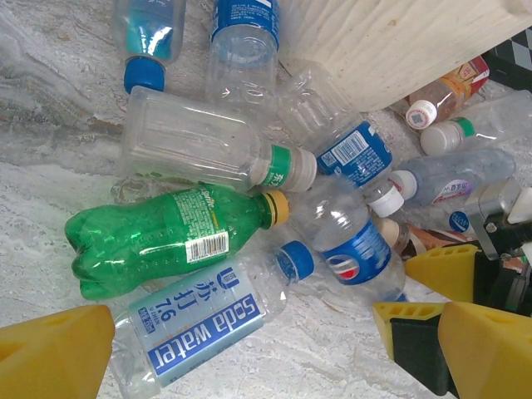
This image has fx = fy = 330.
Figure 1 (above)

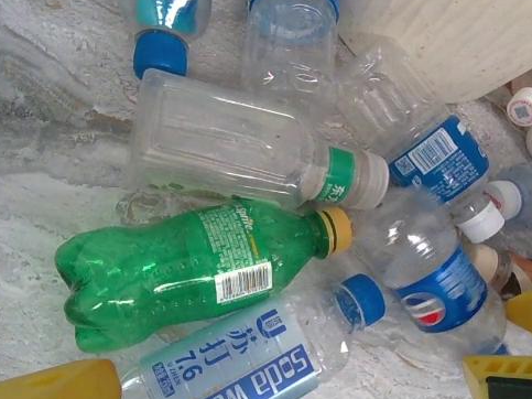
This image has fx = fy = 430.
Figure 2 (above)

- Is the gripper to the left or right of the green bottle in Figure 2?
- Right.
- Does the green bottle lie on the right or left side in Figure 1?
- Left.
